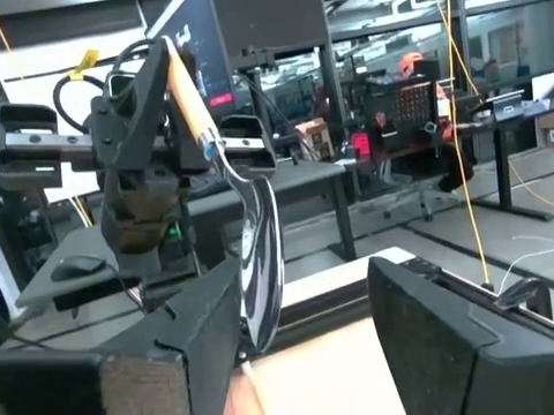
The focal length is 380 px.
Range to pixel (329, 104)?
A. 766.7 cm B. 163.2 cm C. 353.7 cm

C. 353.7 cm

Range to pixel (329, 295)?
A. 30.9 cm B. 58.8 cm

B. 58.8 cm

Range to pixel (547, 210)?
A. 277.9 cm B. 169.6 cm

A. 277.9 cm

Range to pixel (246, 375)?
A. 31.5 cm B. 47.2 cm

B. 47.2 cm

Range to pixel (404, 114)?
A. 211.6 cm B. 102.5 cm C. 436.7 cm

A. 211.6 cm

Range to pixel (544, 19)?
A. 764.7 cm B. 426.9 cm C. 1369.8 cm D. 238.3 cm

B. 426.9 cm

